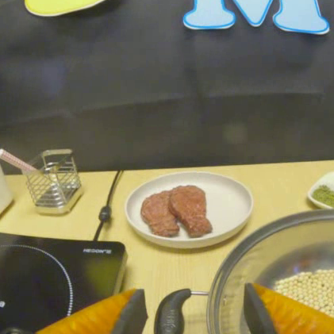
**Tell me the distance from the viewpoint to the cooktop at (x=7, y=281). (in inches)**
9.1 inches

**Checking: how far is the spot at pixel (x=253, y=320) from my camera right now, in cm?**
11.0 centimetres

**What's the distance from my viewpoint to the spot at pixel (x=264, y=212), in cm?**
41.6 centimetres

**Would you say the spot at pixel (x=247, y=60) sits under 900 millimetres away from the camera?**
yes

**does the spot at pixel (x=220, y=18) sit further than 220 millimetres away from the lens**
yes

